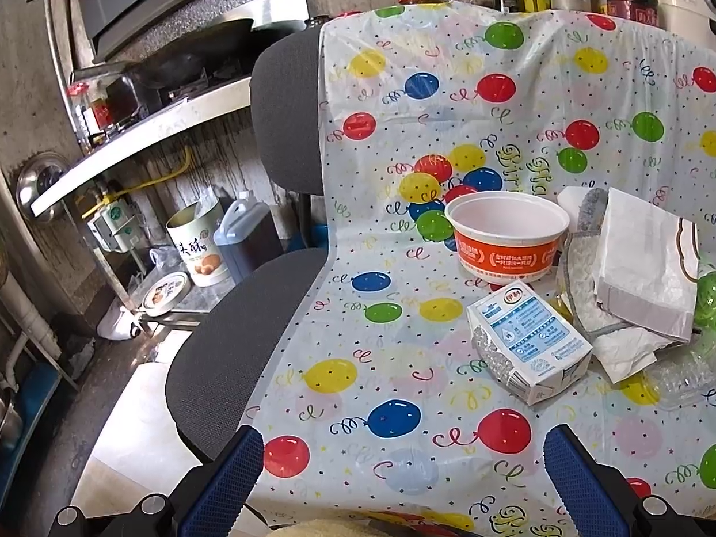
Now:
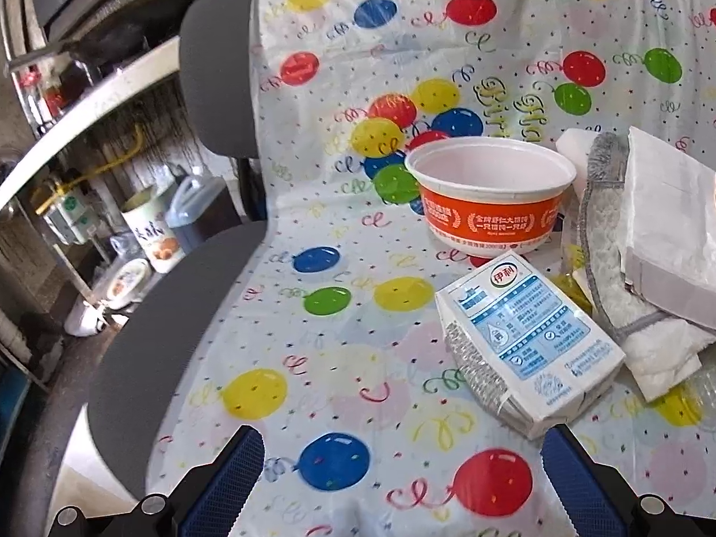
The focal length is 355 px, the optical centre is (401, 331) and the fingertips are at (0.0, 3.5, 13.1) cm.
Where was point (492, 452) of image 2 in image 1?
[503, 410]
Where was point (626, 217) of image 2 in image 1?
[601, 256]
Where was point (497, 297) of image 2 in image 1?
[508, 310]
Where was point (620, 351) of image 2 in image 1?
[589, 345]
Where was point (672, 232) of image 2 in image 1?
[636, 266]
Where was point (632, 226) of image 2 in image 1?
[604, 263]
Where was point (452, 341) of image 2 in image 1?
[477, 339]
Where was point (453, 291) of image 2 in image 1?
[478, 306]
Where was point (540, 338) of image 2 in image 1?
[536, 337]
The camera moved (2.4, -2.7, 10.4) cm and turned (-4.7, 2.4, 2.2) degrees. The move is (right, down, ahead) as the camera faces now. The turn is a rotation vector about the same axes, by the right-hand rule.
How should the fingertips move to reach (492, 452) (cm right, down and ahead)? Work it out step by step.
Match in image 1: (503, 410)
Lens distortion: small
Without the rotation = (503, 410) rotated by (4.7, -2.4, -2.2) degrees = (488, 376)
Parallax in y = 376 − 452 = -76 px
Pixels from centre = 376 − 331 = 45 px
Depth = (focal length × move down − pixels from centre × move ahead) / parallax = (355 × (-2.7) − 45 × 10.4) / (-76) = (-958.5 − 468) / (-76) = -1426.5 / (-76) = 18.8 cm
Right of the camera ≈ 5.2 cm
Down from the camera ≈ 6.8 cm
From the fingertips = (right, down, depth) − fingertips = (5.2, 6.8, 18.8) − (0.0, 3.5, 13.1) = (5.2, 3.3, 5.7) cm
Between the fingers? no
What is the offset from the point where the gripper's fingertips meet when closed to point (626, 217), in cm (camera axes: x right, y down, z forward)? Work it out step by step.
Match in image 1: (601, 256)
Lens distortion: too large to triangulate
Estimated depth ≈ 19.5 cm
Right of the camera ≈ 15.2 cm
Down from the camera ≈ -7.7 cm
From the fingertips = (right, down, depth) − fingertips = (15.2, -7.7, 19.5) − (0.0, 3.5, 13.1) = (15.2, -11.2, 6.4) cm
Between the fingers? no
